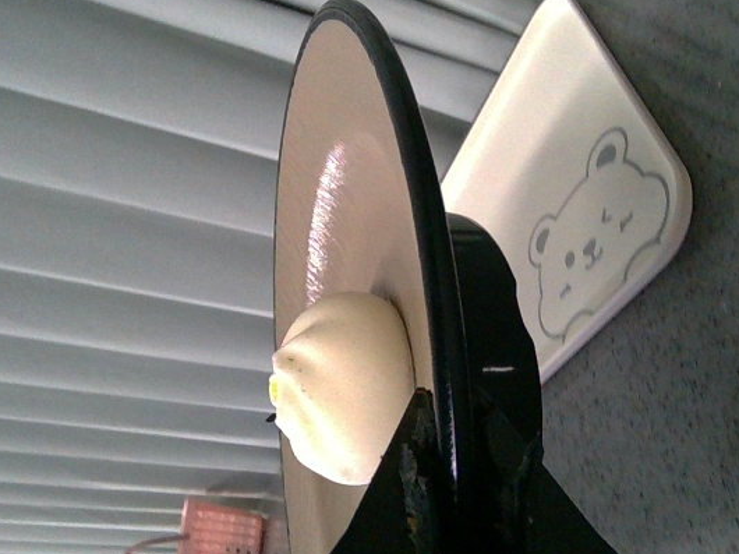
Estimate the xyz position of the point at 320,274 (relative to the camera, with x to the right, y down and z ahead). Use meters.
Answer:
(-0.021, -0.001, 0.239)

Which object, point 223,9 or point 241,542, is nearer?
point 223,9

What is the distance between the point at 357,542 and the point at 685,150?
248 millimetres

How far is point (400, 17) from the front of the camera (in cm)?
46.2

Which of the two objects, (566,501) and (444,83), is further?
(444,83)

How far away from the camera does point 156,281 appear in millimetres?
707

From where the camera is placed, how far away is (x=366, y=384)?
0.150 meters

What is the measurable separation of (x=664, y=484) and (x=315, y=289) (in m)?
0.164

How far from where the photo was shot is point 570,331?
29.0 cm

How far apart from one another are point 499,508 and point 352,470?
8.8 cm

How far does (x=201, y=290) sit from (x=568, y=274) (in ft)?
1.736

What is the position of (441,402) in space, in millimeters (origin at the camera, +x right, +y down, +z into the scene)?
(10, 17, 77)

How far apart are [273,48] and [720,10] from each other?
35.2 centimetres

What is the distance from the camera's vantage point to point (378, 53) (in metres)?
0.101

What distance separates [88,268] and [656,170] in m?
0.643

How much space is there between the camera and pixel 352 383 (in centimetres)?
15.1

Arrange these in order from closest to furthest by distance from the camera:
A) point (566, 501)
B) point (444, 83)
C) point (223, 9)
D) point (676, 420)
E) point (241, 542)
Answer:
point (566, 501)
point (676, 420)
point (223, 9)
point (444, 83)
point (241, 542)

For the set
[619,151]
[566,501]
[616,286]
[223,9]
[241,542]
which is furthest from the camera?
[241,542]

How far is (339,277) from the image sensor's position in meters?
0.223

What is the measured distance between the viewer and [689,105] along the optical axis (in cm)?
24.9

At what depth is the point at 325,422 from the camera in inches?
5.96

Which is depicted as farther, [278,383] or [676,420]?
[676,420]

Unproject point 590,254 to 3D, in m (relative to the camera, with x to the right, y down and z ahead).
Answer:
(0.118, -0.012, 0.293)
